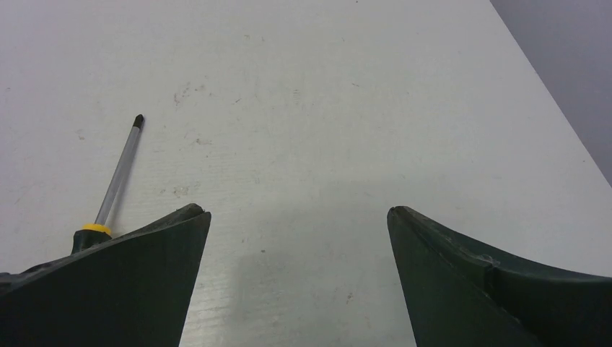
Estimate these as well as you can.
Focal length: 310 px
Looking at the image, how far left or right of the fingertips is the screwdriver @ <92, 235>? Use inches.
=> Approximately 5.1 in to the left.
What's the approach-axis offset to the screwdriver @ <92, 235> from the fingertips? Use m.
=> 0.013 m from the fingertips.
